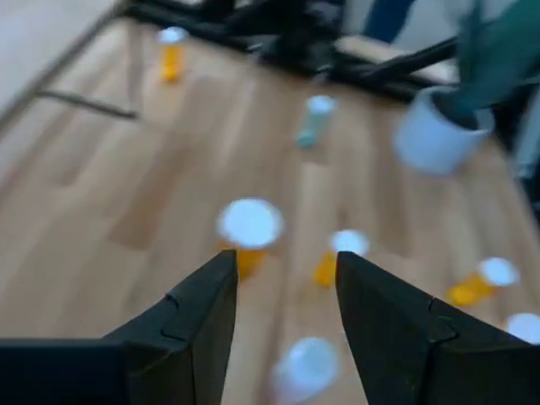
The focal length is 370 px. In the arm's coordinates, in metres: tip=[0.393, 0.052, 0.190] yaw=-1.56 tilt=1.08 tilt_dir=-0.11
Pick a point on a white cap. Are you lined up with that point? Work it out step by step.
White cap: pixel (251, 219)
Going straight down, the gripper lands: below the picture
Error right in the picture ≈ 0.010 m
Error up in the picture ≈ 0.125 m
Picture right, in the arm's axes = (cos(yaw), sin(yaw)) = (cos(-1.56), sin(-1.56)) = (0.011, -1.000)
Picture up, in the arm's axes = (-sin(yaw), cos(yaw)) = (1.000, 0.011)
Move = error right · picture right + error up · picture up = 0.010 · (0.011, -1.000) + 0.125 · (1.000, 0.011) = (0.125, -0.009) m
Goal = tip + move = (0.393, 0.052) + (0.125, -0.009) = (0.518, 0.043) m
Distance to move = √(0.125² + (-0.009)²) = 0.125 m
Lined up (within 0.02 m)? 0.125 ≥ 0.02, so no
